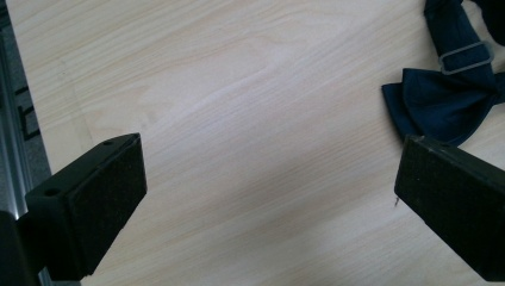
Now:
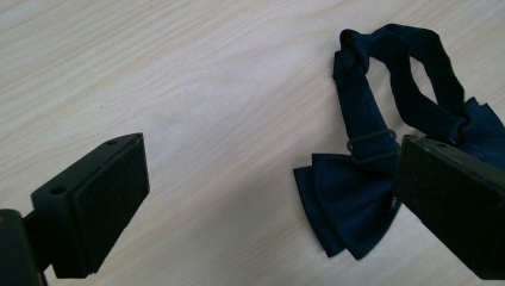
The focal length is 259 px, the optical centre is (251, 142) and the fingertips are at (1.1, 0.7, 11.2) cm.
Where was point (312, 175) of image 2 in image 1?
[401, 90]
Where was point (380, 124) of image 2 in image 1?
[473, 39]
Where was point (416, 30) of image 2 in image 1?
out of view
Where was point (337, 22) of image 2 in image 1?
out of view
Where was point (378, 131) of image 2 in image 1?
[471, 45]
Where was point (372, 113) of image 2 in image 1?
[465, 32]
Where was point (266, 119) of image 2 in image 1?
[360, 45]
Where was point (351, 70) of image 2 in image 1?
[444, 2]
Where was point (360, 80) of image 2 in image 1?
[454, 8]
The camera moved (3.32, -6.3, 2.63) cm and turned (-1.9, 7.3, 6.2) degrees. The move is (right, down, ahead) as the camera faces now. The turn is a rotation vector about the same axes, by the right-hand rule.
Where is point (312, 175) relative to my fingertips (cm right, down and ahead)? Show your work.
In image 1: (401, 90)
Lens distortion: small
Without the rotation = (401, 90) rotated by (1.9, -7.3, -6.2) degrees = (354, 71)
Disparity in y = 71 - 175 = -104 px
Pixels from centre = 71 - 142 = -71 px
Depth = (focal length * move down - pixels from centre * move ahead) / disparity = (259 * (-6.3) - (-71) * 2.63) / (-104) = (-1631.7 - (-186.73)) / (-104) = -1444.97 / (-104) = 13.9 cm
Right of the camera = (x - centre x) * depth / focal length = (312 - 251) * 13.9 / 259 = 3.3 cm
Down from the camera = (y - centre y) * depth / focal length = (175 - 142) * 13.9 / 259 = 1.8 cm
From the fingertips = (right, down, depth) - fingertips = (3.3, 1.8, 13.9) - (1.1, 0.7, 11.2) = (2.2, 1.1, 2.7) cm
Between the fingers? no
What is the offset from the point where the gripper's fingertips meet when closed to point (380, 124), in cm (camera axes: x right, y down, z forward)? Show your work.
In image 1: (473, 39)
Lens distortion: small
Without the rotation = (473, 39) rotated by (1.9, -7.3, -6.2) degrees = (412, 19)
Disparity in y = 19 - 124 = -105 px
Pixels from centre = 19 - 142 = -123 px
Depth = (focal length * move down - pixels from centre * move ahead) / disparity = (259 * (-6.3) - (-123) * 2.63) / (-105) = (-1631.7 - (-323.49)) / (-105) = -1308.21 / (-105) = 12.5 cm
Right of the camera = (x - centre x) * depth / focal length = (380 - 251) * 12.5 / 259 = 6.2 cm
Down from the camera = (y - centre y) * depth / focal length = (124 - 142) * 12.5 / 259 = -0.9 cm
From the fingertips = (right, down, depth) - fingertips = (6.2, -0.9, 12.5) - (1.1, 0.7, 11.2) = (5.1, -1.6, 1.3) cm
Between the fingers? no
